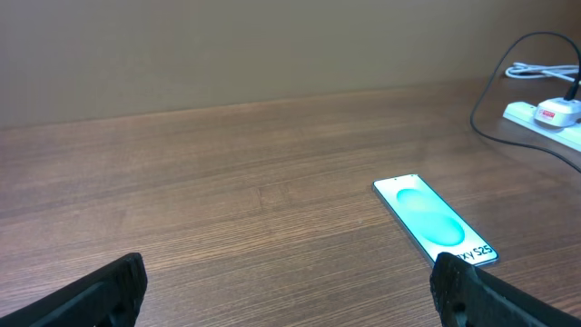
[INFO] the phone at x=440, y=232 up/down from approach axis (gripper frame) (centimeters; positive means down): 13.4
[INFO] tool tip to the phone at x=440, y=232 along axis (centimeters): 18.1
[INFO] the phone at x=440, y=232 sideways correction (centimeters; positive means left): -16.2
